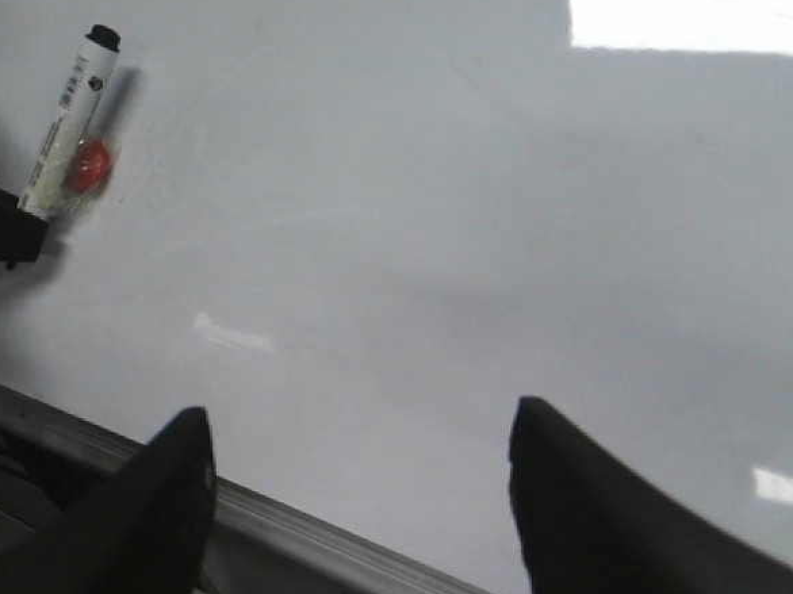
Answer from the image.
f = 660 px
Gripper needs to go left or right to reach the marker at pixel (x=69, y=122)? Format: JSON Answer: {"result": "left"}
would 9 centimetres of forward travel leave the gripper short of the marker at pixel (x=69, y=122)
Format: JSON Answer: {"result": true}
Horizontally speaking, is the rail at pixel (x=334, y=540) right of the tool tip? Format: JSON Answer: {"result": false}
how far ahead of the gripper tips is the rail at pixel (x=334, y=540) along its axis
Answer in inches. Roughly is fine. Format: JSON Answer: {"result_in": 5}
